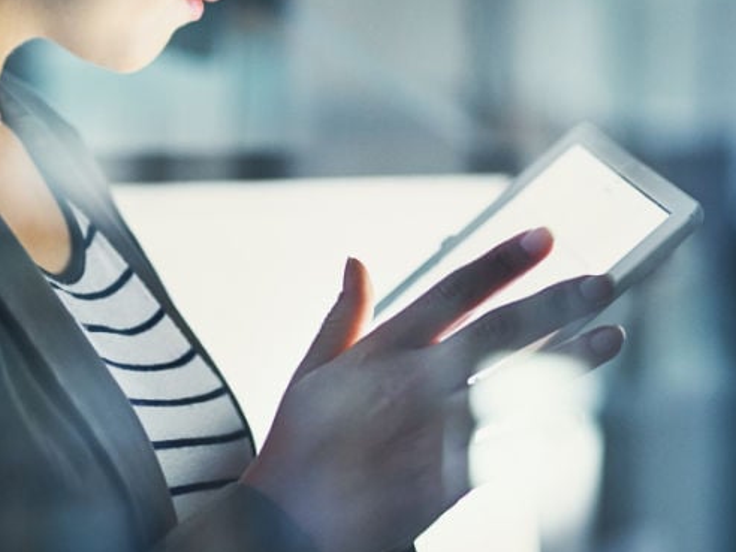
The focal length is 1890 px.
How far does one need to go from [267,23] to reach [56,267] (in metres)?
0.46

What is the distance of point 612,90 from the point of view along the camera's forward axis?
22.0ft

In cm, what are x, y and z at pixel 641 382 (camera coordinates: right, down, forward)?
(35, 14, 244)

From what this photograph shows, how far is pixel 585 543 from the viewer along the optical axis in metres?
1.54

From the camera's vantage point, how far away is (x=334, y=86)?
1386 mm

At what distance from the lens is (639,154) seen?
0.83 m

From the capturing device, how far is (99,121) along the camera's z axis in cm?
90

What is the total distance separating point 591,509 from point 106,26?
917 mm

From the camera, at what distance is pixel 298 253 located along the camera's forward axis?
0.82 meters

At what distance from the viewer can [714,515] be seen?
7.94 ft

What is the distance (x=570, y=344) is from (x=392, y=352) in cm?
7

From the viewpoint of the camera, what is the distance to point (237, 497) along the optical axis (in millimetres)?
664

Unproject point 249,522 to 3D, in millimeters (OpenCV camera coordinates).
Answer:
(-40, 84, 657)

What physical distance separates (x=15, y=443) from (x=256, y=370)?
10 centimetres

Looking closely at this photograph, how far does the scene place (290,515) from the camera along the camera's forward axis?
2.16ft

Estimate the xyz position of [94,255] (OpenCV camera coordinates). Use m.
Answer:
(-0.11, -0.01, 0.76)
